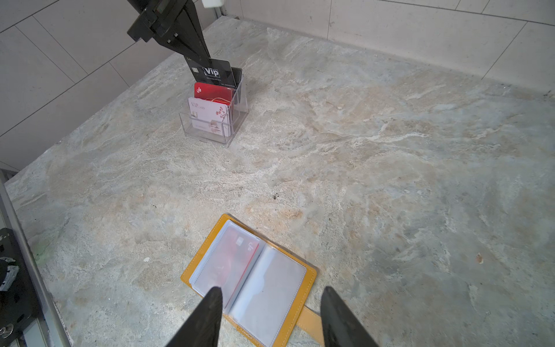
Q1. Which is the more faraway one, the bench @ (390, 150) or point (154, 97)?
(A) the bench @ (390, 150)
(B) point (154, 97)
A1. B

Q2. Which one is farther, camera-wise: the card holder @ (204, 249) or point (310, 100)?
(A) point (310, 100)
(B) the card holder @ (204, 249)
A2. A

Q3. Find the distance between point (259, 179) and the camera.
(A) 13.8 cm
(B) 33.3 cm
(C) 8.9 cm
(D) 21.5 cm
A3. B

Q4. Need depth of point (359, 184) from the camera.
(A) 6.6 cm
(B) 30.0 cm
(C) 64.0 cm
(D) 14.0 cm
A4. B

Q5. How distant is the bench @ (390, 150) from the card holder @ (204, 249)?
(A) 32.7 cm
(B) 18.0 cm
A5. A

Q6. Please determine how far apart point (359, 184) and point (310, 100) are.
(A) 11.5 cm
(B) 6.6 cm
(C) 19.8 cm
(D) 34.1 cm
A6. C

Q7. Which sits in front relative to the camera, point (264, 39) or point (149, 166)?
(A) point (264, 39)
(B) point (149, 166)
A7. B

